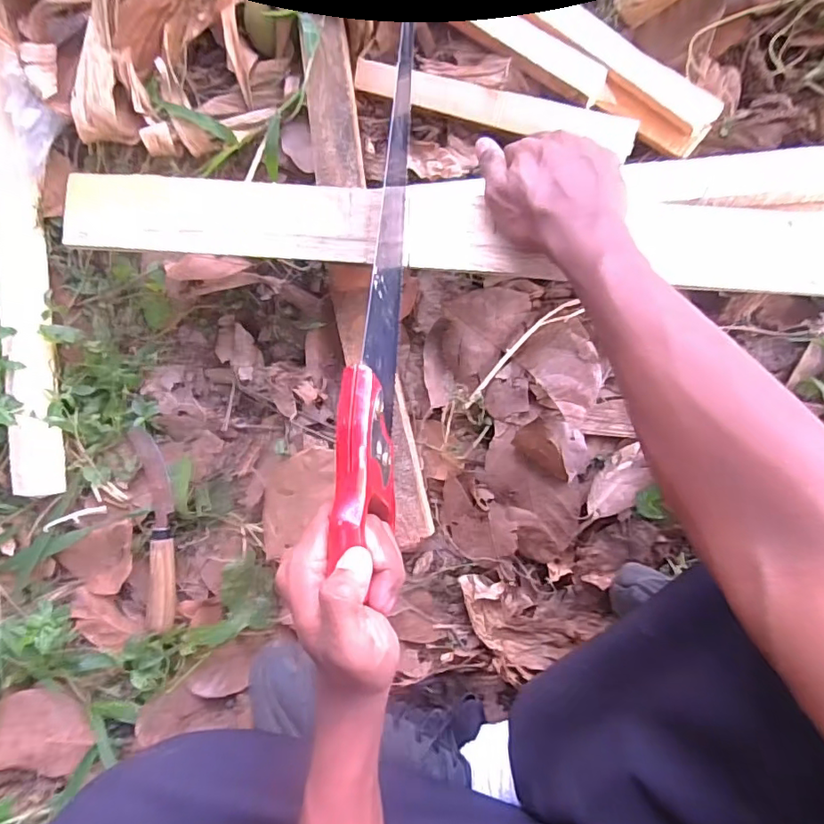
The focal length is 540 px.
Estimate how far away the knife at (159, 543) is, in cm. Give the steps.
Opposite edges: (146, 430), (164, 631)
True size parallel to the image plane ≈ 18.9 cm
Size in the image = √((164 - 146)² + (631 - 430)²) = 202 px
Depth = focal length · true size / size in the image = 540 · 18.9 / 202 = 50.5 cm
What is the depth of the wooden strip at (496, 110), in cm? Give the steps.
Opposite edges: (354, 71), (634, 142)
True size parallel to the image plane ≈ 24.5 cm
Size in the image = √((634 - 354)² + (142 - 71)²) = 289 px
Depth = focal length · true size / size in the image = 540 · 24.5 / 289 = 45.8 cm
